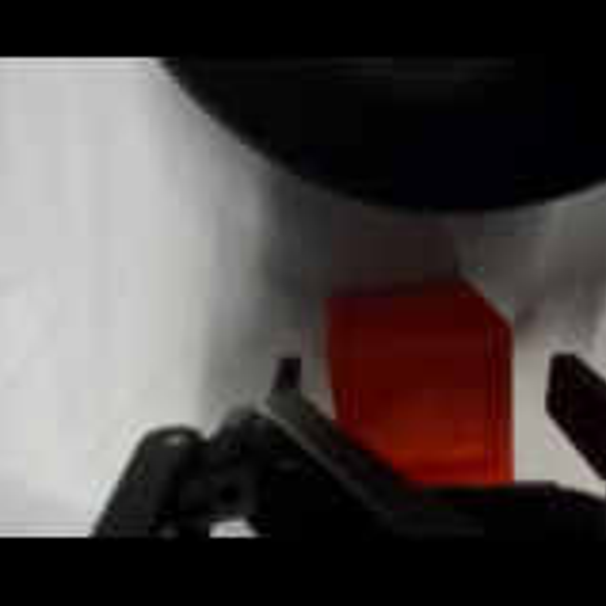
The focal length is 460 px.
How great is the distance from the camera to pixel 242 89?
123mm

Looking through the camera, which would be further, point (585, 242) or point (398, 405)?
point (585, 242)

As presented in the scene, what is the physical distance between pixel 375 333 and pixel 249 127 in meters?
0.071

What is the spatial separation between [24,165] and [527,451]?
0.780 ft

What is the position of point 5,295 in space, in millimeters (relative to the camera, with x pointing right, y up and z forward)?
(-119, 3, 194)

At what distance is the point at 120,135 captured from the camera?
0.569 ft

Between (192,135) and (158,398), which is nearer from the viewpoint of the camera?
(192,135)

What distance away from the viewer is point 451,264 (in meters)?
0.180

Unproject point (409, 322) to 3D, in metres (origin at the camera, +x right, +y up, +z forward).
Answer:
(0.035, -0.006, 0.149)

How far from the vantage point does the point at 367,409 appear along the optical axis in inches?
5.71

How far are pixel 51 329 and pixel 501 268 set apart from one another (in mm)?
185

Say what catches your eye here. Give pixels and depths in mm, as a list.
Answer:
- red cube (417, 379): 141 mm
- white desk (78, 272): 189 mm

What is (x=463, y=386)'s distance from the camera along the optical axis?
5.53 inches

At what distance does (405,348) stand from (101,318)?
127mm

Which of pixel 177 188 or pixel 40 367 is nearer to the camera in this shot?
pixel 177 188

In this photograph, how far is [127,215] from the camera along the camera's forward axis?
0.597 feet

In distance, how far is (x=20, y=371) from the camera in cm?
20.4

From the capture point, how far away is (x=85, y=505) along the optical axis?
8.76 inches
